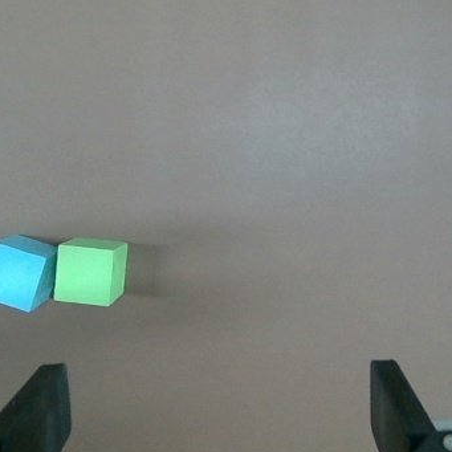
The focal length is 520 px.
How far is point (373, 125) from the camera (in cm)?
60.5
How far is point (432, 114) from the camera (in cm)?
60.6
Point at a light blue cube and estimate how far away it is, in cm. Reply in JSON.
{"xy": [17, 280], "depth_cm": 53.9}
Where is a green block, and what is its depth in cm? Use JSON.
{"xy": [90, 265], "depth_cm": 53.8}
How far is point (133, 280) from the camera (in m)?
0.60
